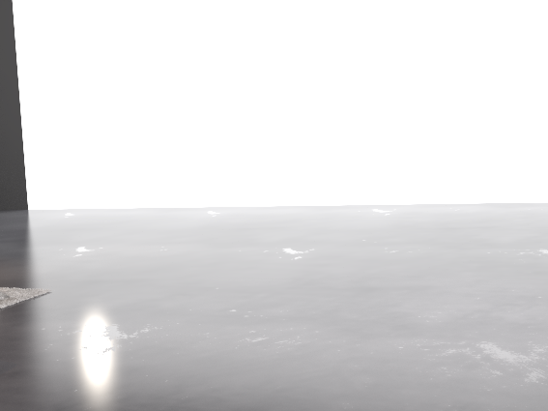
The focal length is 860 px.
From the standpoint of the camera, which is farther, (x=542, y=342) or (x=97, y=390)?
(x=542, y=342)

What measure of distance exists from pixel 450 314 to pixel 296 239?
8.51 feet

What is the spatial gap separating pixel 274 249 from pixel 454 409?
3.34m

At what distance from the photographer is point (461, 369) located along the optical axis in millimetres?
3014

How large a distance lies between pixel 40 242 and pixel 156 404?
14.5ft

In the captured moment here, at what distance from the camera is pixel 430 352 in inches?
128

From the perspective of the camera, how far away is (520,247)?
17.7ft

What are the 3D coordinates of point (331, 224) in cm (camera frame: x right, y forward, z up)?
(47, 698, -16)

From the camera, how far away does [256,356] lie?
11.0 ft

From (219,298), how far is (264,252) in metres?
1.37

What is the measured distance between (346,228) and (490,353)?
354cm

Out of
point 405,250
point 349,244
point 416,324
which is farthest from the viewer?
point 349,244

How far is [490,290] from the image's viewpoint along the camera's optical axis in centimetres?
422

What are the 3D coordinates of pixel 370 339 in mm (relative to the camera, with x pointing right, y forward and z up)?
(389, 3472, -539)

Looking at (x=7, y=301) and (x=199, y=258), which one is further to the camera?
(x=199, y=258)

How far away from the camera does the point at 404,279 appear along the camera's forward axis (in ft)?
15.1

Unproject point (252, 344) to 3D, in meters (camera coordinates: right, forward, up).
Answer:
(-0.09, 3.51, -0.56)

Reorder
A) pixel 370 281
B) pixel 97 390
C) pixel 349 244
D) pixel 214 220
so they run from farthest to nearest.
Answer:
pixel 214 220, pixel 349 244, pixel 370 281, pixel 97 390

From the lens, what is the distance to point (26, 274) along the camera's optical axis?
5524 millimetres

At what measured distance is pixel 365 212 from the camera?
25.2 ft

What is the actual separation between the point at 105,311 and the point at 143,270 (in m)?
1.12

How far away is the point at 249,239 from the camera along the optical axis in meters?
6.45

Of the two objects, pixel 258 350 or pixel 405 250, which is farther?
pixel 405 250
